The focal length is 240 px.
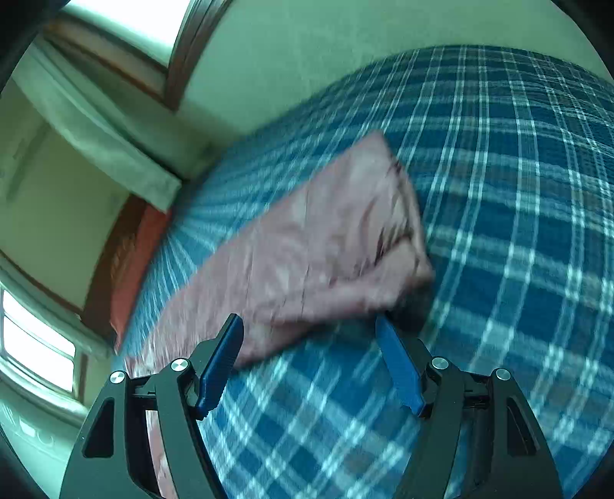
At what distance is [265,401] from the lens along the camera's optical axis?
0.137 m

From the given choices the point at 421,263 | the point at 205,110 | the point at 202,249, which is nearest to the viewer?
the point at 421,263

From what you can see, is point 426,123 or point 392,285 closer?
point 392,285

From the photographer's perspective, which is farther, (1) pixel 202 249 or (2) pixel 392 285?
(1) pixel 202 249

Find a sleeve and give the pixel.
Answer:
(307, 238)

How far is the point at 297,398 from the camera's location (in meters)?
0.124

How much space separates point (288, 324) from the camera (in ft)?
0.457

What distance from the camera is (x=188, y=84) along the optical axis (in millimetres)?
512

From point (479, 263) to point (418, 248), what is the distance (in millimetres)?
34

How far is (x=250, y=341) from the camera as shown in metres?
0.160

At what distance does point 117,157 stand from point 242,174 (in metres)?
0.628

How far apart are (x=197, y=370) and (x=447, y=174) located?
0.166 m

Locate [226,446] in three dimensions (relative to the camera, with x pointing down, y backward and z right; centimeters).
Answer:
(15.0, -13.6, -6.6)

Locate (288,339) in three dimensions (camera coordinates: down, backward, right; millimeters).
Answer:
(51, -146, -14)

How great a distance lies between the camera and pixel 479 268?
0.090m

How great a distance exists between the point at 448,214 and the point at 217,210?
16.07 inches

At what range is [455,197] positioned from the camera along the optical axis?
11.4 centimetres

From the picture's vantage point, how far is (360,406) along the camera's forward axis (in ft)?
0.322
